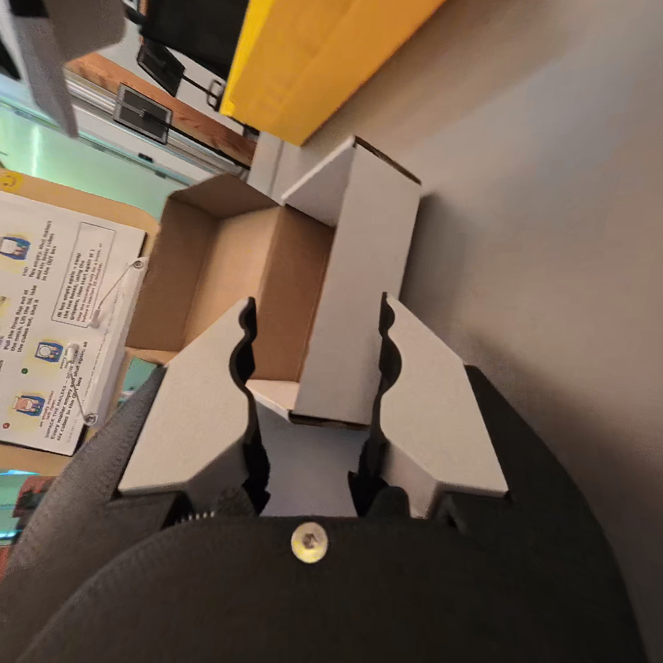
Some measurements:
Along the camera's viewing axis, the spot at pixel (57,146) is 127.1 inches out.
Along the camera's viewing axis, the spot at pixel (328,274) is 6.3 inches out.
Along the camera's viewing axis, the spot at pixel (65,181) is 140.3 inches out.
